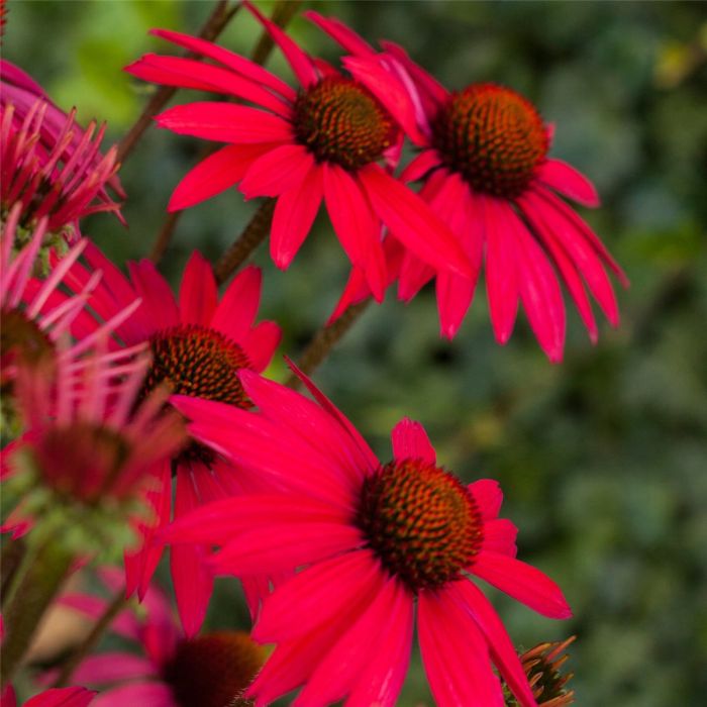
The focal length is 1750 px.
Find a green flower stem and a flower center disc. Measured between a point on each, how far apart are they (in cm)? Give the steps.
Green flower stem: at (326, 341), depth ~ 45.9 cm
Flower center disc: at (419, 522), depth ~ 38.9 cm
Gap across the image ~ 4.6 cm
Depth gap = 45.9 - 38.9 = 7.0 cm
Distance = sqrt(gap across the image**2 + depth gap**2) = sqrt(4.6**2 + 7.0**2) = 8.4 cm
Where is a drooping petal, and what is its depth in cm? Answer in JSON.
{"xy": [356, 225], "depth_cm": 42.3}
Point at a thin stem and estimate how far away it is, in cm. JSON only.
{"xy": [91, 638], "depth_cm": 48.1}
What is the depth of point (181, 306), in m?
0.426
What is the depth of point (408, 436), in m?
0.417
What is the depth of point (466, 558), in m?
0.392
